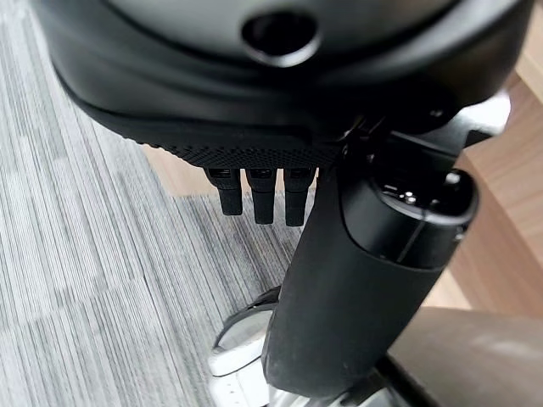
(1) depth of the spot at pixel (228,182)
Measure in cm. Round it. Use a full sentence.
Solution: Along the camera's viewing axis, the spot at pixel (228,182) is 14 cm out.
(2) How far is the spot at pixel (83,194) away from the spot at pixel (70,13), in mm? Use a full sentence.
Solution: The Euclidean distance from the spot at pixel (83,194) to the spot at pixel (70,13) measures 699 mm.
